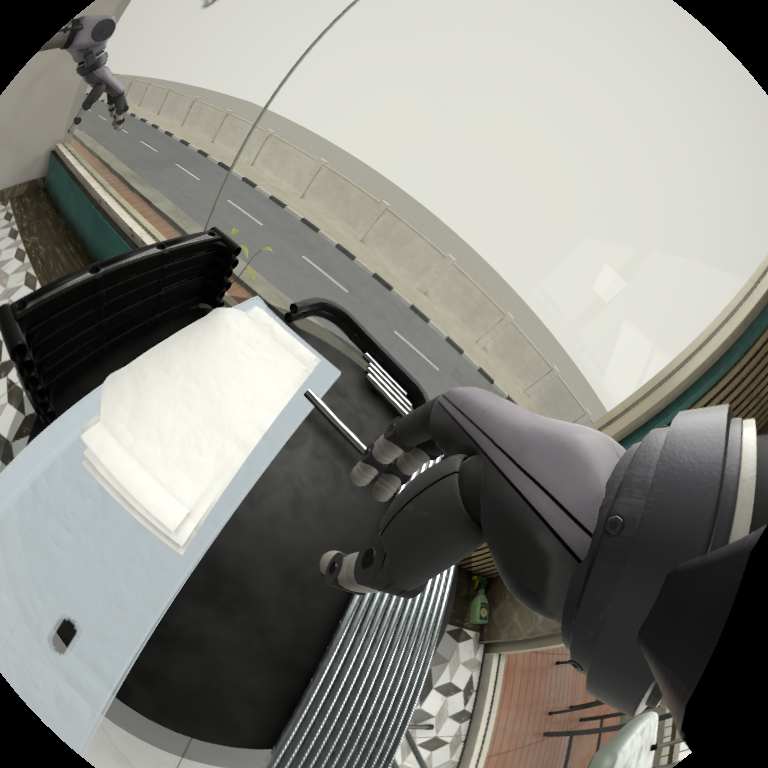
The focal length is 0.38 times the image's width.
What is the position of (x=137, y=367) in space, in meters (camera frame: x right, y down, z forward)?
(-0.254, -0.017, 0.223)

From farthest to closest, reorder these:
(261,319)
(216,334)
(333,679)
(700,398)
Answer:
(700,398), (261,319), (216,334), (333,679)

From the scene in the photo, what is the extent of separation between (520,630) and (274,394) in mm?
1231

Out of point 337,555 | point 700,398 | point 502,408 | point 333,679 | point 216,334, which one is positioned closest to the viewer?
point 502,408

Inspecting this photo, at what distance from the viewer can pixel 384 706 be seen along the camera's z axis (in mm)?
156

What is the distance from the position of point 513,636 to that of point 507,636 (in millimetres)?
30

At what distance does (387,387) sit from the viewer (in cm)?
47.4

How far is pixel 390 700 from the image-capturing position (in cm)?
16.2

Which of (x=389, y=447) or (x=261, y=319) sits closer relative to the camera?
(x=389, y=447)

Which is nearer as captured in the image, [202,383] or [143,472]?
[143,472]

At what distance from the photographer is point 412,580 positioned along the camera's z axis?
0.251 ft

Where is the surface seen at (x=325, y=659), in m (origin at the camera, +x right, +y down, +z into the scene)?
(-0.052, 0.246, 0.171)

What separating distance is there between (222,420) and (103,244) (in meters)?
1.180

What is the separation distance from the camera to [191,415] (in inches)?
9.66

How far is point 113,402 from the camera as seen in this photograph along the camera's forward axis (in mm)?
187

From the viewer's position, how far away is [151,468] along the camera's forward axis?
0.186 metres

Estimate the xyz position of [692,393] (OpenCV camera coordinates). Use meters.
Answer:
(0.789, 0.024, 0.436)

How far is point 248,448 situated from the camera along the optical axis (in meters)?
0.272

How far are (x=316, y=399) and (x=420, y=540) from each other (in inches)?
11.99

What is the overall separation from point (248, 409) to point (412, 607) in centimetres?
29.1

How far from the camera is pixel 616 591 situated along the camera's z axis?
2.3 cm

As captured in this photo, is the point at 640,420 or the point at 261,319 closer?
the point at 261,319
